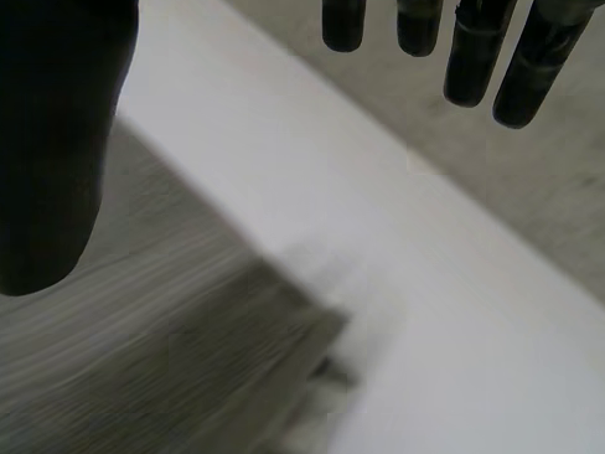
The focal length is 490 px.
(1) What's the camera's distance to the point at (418, 316) (inches)?
Solution: 16.1
(2) What's the camera's distance to the point at (166, 103) (inches)?
Solution: 17.4
(3) What's the camera's distance to the point at (392, 254) (inches)?
Solution: 17.8
(4) What's the camera's distance to the point at (145, 55) (inches)?
Solution: 19.2
(5) What's the camera's distance to the point at (184, 241) (inches)?
Solution: 13.3
(6) What's the camera's distance to the point at (256, 243) (inches)?
Solution: 14.6
(7) For this image, determine the depth of the point at (229, 21). I need it in inches.
Solution: 26.4
(8) what's the real distance the point at (418, 316) to the point at (145, 55)
I need it in inches.
Solution: 14.2
